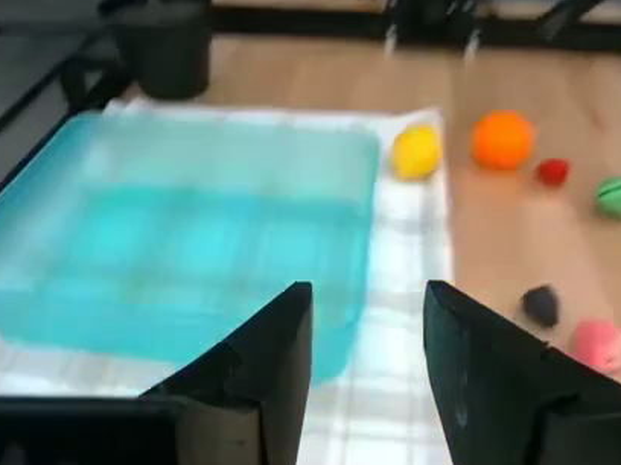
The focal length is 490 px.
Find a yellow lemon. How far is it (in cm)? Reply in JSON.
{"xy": [417, 149], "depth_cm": 42.6}
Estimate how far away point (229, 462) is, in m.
0.048
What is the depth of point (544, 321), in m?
0.328
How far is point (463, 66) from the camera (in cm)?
61.8
